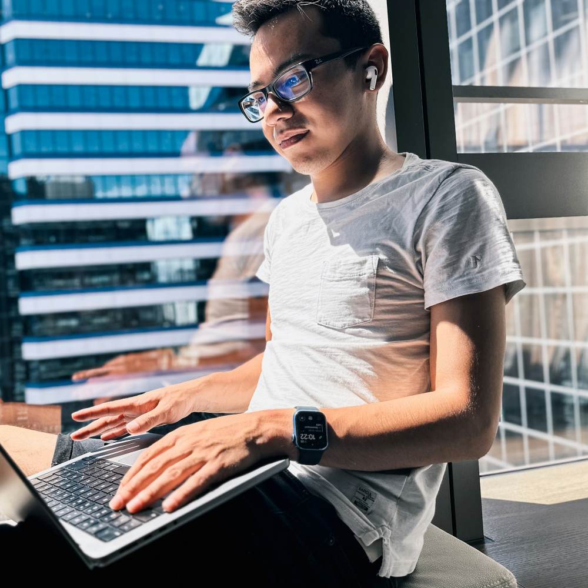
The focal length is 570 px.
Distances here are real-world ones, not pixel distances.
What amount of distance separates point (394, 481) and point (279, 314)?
39 cm

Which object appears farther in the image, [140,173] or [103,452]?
[140,173]

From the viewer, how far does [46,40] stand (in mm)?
2385

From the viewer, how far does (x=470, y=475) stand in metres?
1.56

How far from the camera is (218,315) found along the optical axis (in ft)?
8.14

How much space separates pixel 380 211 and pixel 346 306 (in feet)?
0.60

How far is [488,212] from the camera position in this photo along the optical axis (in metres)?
0.89

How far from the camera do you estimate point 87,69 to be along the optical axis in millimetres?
2473

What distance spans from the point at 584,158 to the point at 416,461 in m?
1.27

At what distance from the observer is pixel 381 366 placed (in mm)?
928

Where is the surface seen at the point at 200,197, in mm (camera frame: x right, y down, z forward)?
(-427, -440, 2586)

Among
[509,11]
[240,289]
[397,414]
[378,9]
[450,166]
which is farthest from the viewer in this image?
[509,11]

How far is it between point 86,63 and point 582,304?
3.42 metres

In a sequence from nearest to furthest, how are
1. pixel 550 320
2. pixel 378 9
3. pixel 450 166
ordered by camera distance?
pixel 450 166, pixel 378 9, pixel 550 320

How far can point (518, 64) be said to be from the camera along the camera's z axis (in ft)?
11.8

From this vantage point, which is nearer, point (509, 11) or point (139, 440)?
point (139, 440)

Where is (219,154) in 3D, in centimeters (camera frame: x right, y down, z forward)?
(-34, -63, 258)

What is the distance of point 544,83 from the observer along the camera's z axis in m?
3.57

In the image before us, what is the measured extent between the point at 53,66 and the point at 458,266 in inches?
86.9

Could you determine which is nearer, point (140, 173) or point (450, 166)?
point (450, 166)

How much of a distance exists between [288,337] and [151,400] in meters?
0.29

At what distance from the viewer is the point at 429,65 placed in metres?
1.56

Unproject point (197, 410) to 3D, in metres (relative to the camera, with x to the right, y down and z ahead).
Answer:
(-0.20, 0.24, 1.17)
